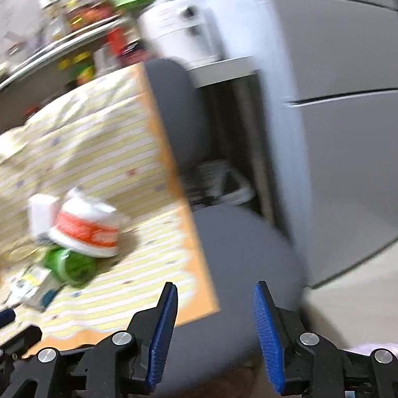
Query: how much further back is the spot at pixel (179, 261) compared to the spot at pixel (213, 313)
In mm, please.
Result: 119
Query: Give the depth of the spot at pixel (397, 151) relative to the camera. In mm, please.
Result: 627
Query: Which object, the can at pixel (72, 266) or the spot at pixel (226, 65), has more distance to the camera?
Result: spot at pixel (226, 65)
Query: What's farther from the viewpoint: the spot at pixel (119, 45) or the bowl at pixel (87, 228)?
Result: spot at pixel (119, 45)
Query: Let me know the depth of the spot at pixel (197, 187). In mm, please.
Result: 584
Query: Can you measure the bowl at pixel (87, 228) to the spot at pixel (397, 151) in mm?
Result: 879
